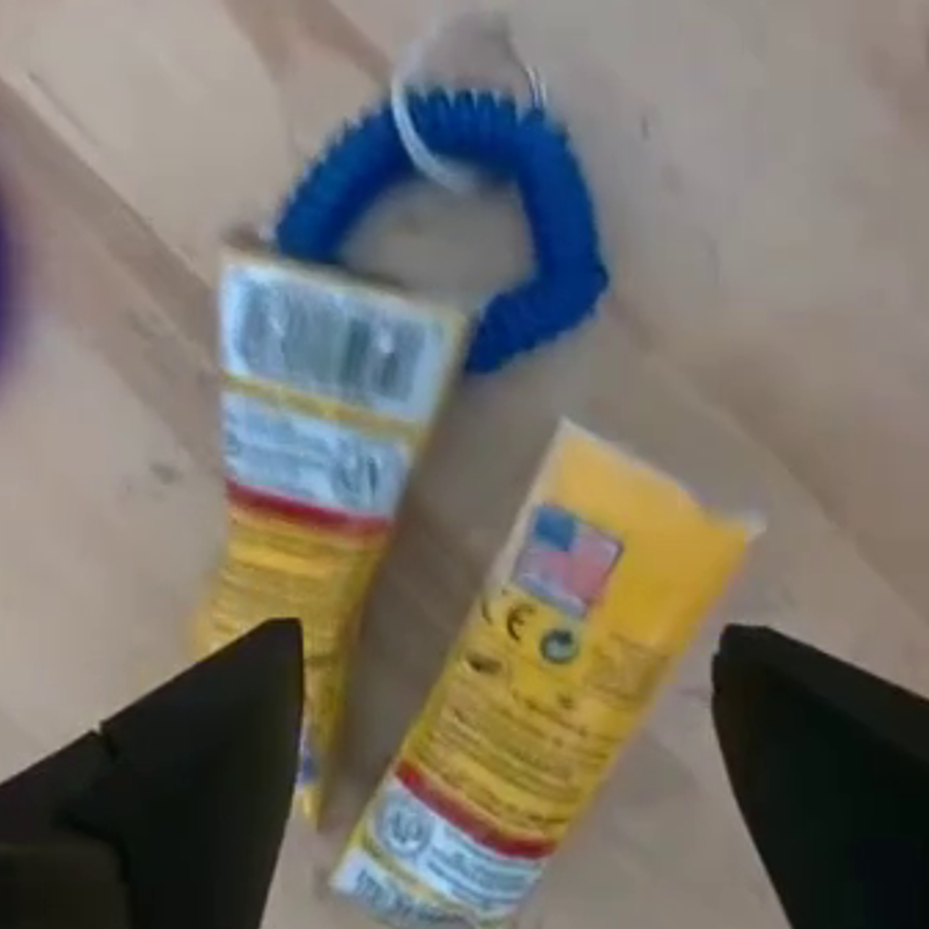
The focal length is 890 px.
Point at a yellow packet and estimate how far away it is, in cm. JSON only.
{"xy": [618, 555], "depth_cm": 13.1}
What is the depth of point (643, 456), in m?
0.148
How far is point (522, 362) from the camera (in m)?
0.148
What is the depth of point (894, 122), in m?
0.130
